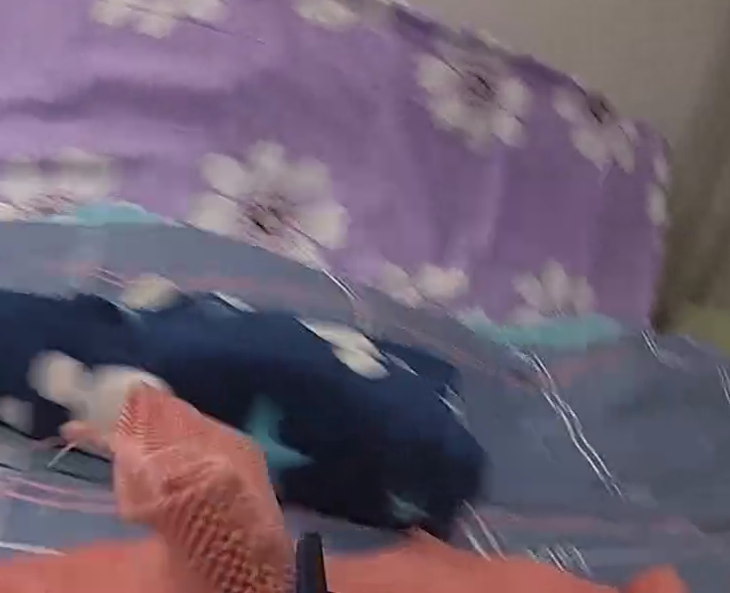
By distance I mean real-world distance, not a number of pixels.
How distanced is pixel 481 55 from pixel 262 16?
0.420 meters

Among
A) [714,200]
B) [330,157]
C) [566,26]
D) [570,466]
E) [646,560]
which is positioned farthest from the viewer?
[714,200]

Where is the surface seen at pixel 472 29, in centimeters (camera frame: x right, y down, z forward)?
(21.6, -52.4, 110.5)

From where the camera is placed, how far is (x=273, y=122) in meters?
0.953

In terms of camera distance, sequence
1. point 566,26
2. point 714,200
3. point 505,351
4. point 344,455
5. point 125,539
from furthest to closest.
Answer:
point 714,200
point 566,26
point 505,351
point 344,455
point 125,539

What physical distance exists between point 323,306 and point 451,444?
33.7 centimetres

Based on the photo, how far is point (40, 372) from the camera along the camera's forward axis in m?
0.321

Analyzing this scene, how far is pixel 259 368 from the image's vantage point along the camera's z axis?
349 mm

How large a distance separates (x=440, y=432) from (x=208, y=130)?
0.706 m

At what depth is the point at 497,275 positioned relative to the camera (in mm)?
1104

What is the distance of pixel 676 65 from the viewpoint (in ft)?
4.608

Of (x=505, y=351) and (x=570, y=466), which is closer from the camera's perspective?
(x=570, y=466)

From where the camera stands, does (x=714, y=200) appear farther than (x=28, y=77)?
Yes

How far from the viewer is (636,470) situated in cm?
68.2

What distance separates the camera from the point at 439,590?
0.315m

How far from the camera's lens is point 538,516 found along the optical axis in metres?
0.452

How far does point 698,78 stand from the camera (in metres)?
1.444

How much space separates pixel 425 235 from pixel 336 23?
403 mm

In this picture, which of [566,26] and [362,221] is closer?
[362,221]

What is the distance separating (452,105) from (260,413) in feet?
2.898

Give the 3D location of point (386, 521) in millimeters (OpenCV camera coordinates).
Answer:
(15, 134, 350)

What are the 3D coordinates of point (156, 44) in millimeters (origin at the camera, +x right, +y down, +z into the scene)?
(-314, -414, 883)

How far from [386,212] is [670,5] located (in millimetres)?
1042
